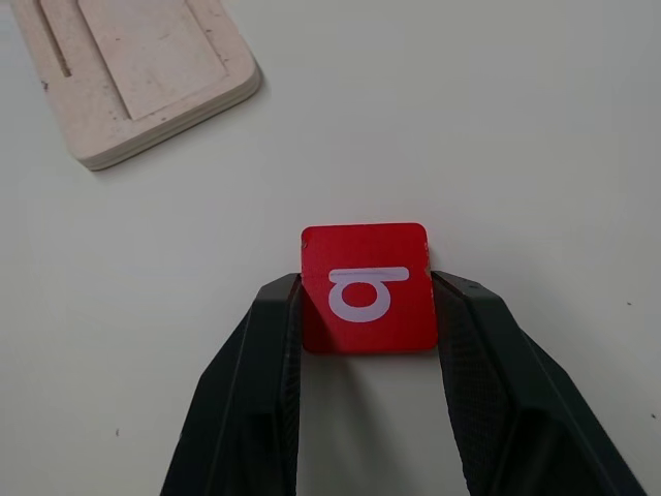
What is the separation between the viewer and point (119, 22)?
0.128 metres

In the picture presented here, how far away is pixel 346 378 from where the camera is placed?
0.101 m

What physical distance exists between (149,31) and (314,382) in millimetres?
117

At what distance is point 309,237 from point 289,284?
0.015 metres

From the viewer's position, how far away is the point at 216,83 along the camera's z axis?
12.0 cm

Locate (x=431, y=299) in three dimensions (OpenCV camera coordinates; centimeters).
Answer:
(2.4, 1.2, 9.2)

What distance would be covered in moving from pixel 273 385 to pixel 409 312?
0.132 ft

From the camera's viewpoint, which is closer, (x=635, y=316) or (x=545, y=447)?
(x=545, y=447)

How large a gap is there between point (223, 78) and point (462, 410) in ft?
0.354

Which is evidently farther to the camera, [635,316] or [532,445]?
[635,316]

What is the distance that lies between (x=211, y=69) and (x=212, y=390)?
97 mm

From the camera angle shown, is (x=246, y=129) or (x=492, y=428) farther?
(x=246, y=129)

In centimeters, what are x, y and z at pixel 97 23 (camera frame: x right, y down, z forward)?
(-7.3, -7.2, 12.8)

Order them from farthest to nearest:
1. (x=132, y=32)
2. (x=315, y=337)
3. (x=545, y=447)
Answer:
(x=132, y=32) → (x=315, y=337) → (x=545, y=447)

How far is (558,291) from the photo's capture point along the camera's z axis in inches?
4.15

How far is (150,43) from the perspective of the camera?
4.92 inches

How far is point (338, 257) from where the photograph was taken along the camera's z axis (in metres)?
0.096

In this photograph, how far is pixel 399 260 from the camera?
95 mm

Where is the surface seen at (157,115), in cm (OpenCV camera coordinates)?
(-4.9, -3.9, 11.8)

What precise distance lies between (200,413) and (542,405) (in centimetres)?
4.9

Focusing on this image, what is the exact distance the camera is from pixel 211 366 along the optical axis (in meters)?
0.066

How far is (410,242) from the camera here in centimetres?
9.7

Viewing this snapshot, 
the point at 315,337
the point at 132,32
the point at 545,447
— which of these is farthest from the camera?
the point at 132,32
